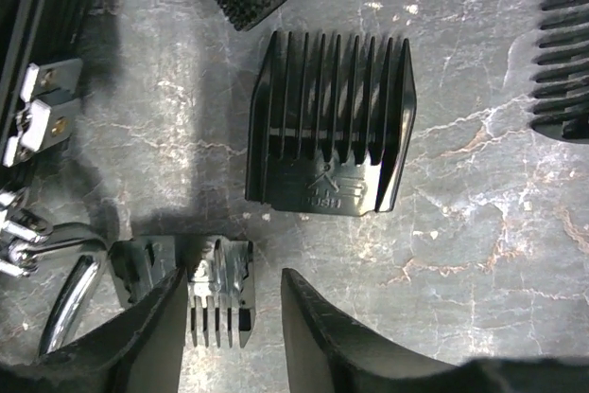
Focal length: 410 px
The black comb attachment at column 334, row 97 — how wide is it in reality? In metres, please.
Just about 0.048 m.
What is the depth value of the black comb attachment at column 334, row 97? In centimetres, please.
Maybe 11.8 cm.
